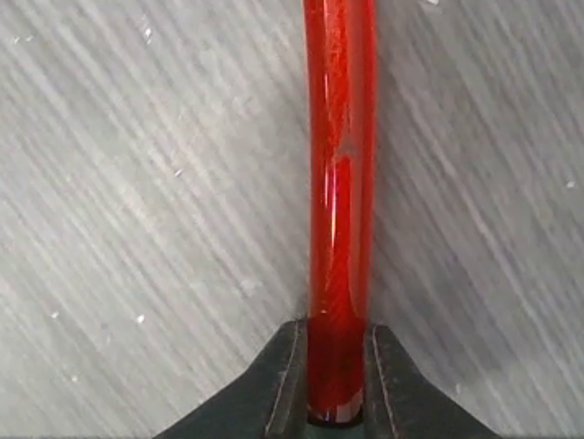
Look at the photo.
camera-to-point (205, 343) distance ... 0.16 meters
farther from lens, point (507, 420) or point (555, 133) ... Point (507, 420)
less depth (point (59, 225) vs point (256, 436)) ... Point (256, 436)
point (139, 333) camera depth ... 0.16 meters
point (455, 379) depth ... 0.15 meters
